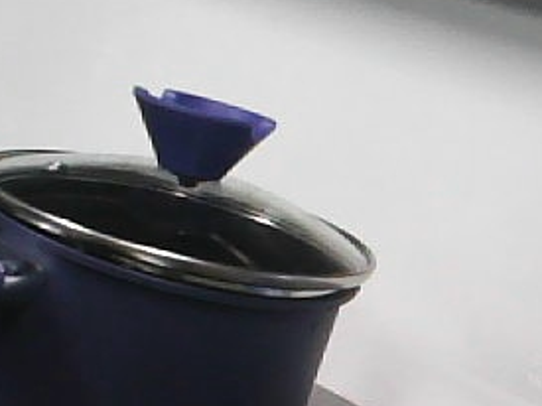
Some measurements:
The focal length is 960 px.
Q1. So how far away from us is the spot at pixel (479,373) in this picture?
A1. Roughly 24.2 in.

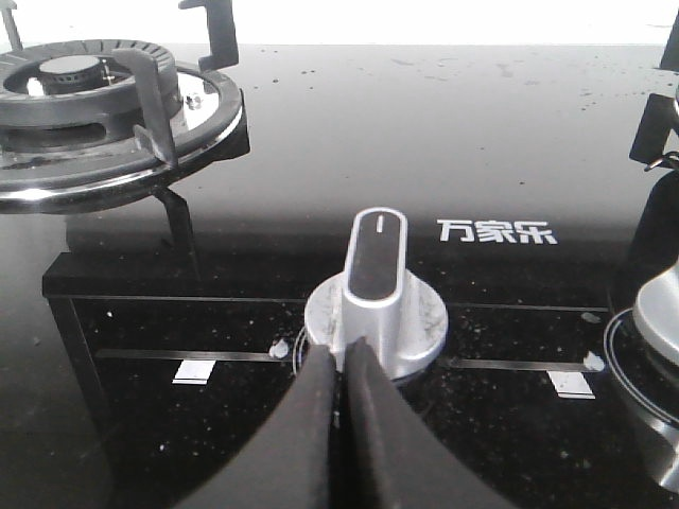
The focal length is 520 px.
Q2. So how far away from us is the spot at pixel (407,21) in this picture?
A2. Roughly 22.0 in.

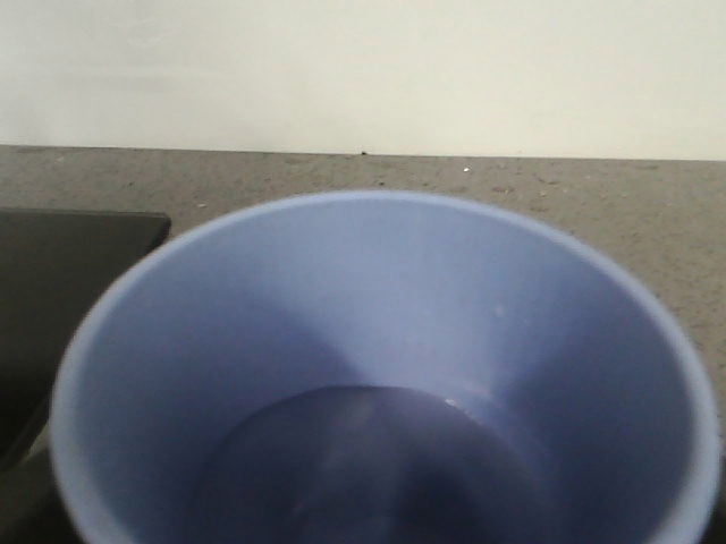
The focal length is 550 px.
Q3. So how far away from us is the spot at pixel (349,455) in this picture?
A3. Roughly 4.9 in.

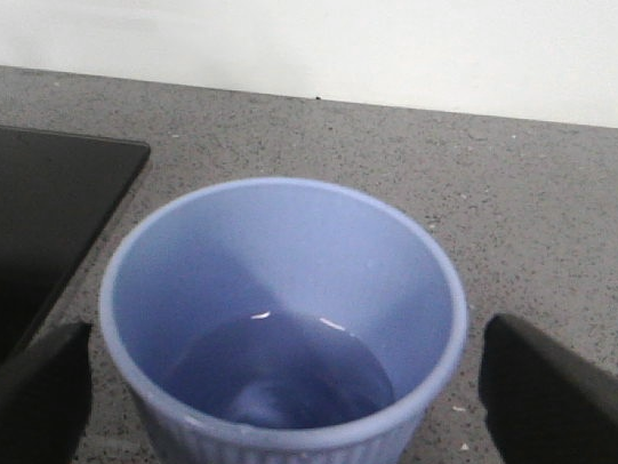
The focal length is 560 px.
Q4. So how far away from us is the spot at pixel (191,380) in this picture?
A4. Roughly 6.5 in.

